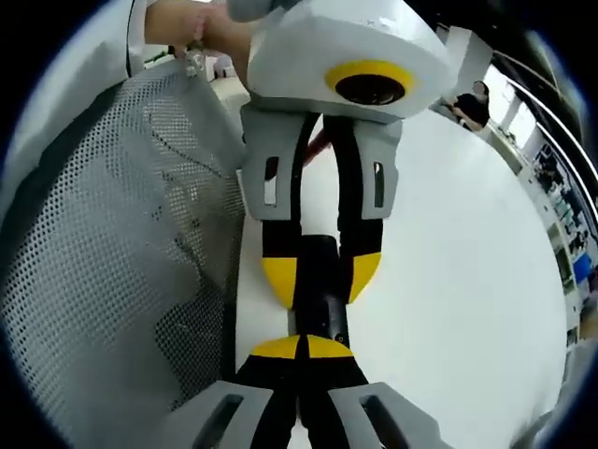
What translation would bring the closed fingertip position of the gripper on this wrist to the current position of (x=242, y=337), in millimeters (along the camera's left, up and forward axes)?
(54, -17, 3)

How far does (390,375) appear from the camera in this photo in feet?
0.401

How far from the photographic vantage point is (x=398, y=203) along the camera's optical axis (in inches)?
8.58

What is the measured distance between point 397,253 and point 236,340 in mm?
167

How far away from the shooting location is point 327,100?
70 millimetres

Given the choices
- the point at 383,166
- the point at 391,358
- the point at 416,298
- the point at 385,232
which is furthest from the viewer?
the point at 385,232

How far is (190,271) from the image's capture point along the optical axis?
168 mm

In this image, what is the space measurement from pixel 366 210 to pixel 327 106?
0.215ft

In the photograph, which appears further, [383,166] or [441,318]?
[441,318]

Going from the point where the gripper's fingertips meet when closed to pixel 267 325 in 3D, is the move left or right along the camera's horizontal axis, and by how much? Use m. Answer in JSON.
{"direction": "left", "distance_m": 0.036}

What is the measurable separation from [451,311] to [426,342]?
1.99 inches

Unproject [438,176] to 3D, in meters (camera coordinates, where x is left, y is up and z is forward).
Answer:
(-0.241, 0.111, 0.269)

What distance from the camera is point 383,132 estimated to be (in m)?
0.097

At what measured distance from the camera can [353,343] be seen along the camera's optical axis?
0.447 feet

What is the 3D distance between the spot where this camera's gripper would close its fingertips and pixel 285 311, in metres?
0.028

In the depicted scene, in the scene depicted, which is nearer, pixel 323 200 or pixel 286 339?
pixel 286 339

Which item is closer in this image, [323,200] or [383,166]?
[383,166]

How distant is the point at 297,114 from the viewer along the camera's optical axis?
0.294ft

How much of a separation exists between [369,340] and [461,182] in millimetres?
350

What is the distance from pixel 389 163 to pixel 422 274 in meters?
0.127

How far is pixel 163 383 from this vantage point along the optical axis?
89mm

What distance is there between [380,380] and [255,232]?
170 millimetres

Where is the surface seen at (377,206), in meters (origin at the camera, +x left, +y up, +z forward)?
(-0.048, 0.021, 0.116)

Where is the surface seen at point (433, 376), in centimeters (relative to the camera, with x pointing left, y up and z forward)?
(-12.4, -12.7, 11.9)

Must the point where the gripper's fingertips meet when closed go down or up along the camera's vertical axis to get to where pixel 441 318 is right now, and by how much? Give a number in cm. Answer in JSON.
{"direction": "down", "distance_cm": 2.3}

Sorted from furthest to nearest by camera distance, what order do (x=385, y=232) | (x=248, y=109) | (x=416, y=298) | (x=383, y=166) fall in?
1. (x=385, y=232)
2. (x=416, y=298)
3. (x=383, y=166)
4. (x=248, y=109)

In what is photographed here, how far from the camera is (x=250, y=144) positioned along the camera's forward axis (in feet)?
0.309
